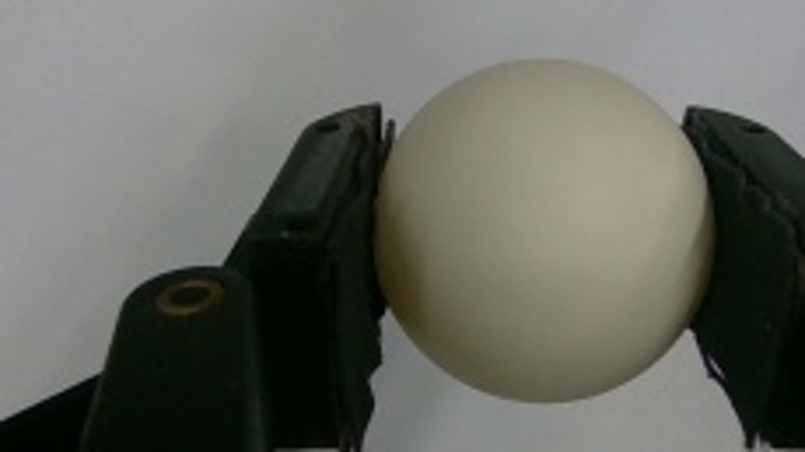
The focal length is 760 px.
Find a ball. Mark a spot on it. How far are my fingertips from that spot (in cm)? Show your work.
Where the fingertips would meet: at (526, 194), depth ≈ 11.4 cm
Ball: at (540, 204), depth ≈ 8.1 cm
Ahead = object depth − fingertip depth = 8.1 − 11.4 = -3.3 cm
Right of the fingertips ≈ -0.1 cm
Down from the fingertips ≈ -0.1 cm
Total distance = √(ahead² + right² + down²) = √((-3.3)² + (-0.1)² + (-0.1)²) = 3.3 cm
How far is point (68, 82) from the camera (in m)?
0.239
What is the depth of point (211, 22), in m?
0.243
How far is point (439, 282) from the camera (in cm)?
8.4
